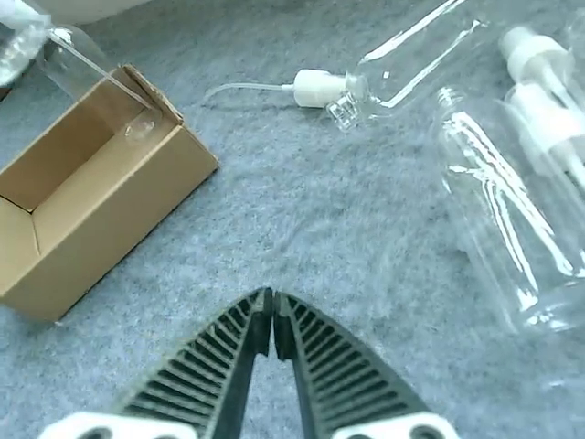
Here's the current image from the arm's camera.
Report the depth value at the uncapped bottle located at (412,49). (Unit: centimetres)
25.1 centimetres or so.
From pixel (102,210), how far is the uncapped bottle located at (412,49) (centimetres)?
Somewhere around 20.9 centimetres.
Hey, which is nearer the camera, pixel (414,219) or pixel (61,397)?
Pixel (414,219) is the nearer one.
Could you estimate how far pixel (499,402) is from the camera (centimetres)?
It's roughly 14.1 centimetres from the lens.
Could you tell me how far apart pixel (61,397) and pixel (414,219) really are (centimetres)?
Just about 22.0 centimetres.
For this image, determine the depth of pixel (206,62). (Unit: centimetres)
36.5 centimetres or so.
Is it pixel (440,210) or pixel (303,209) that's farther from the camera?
The farther one is pixel (303,209).
